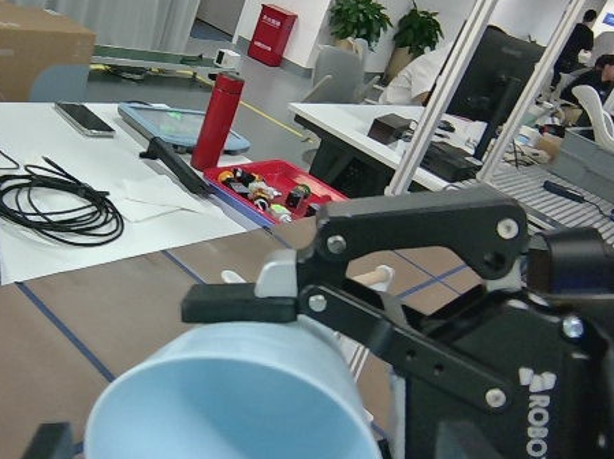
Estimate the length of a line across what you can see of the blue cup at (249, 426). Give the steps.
Real size ≈ 8.6 cm
Opposite edges: (86, 426), (368, 426)
Size in pixels = 368 - 86 = 282 px
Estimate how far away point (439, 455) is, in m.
0.15
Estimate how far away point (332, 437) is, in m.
0.21
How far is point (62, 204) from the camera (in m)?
1.09
